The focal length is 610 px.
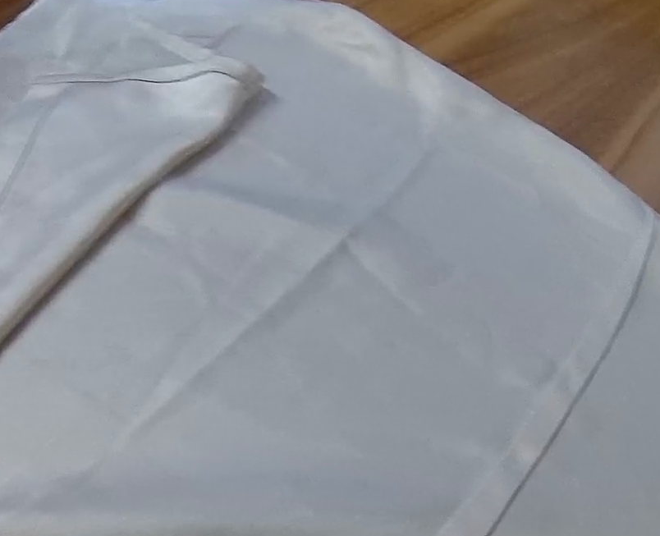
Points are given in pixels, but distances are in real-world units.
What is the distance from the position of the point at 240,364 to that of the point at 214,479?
4.3 cm

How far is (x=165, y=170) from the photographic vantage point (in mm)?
264

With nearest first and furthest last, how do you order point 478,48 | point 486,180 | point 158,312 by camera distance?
point 158,312, point 486,180, point 478,48

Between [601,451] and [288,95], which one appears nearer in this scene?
[601,451]

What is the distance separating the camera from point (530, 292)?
0.24m

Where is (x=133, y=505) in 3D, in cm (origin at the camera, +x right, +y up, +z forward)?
(-6.2, -7.6, 17.8)

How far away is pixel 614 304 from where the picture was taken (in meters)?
0.24

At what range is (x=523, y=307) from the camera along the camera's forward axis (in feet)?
0.77

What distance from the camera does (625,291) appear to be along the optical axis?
24.2 centimetres

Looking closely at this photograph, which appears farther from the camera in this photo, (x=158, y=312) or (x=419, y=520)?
(x=158, y=312)

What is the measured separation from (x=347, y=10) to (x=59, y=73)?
173 mm

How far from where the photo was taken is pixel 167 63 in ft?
1.03

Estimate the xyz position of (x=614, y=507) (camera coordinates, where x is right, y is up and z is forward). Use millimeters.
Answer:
(105, -77, 188)

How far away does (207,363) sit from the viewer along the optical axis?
0.21 meters

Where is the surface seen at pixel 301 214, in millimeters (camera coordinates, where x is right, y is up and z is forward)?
(-11, 22, 257)

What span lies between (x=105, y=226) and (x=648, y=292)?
0.770 feet

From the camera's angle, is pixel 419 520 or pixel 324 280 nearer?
pixel 419 520

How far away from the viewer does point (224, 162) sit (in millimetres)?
272

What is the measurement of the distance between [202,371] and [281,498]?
0.05m

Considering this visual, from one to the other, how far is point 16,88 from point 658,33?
1.519 feet

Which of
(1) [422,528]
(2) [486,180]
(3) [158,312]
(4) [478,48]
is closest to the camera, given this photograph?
(1) [422,528]

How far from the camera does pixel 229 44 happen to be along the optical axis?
33.0 centimetres

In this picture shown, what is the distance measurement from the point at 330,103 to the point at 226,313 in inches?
5.20
